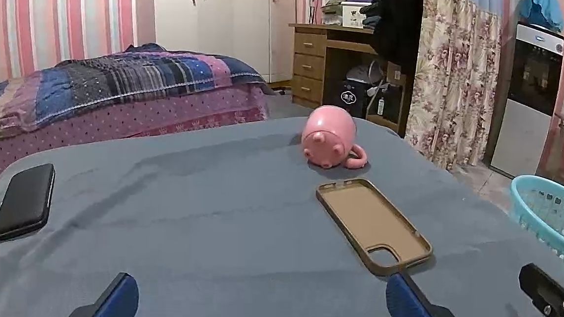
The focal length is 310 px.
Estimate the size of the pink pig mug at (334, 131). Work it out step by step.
True size ≈ 9.0 cm
Edge pixels: (334, 168), (335, 106)
Size in pixels = √((335 - 334)² + (168 - 106)²) = 62 px
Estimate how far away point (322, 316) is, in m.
0.214
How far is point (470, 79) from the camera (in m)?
1.159
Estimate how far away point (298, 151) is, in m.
0.466
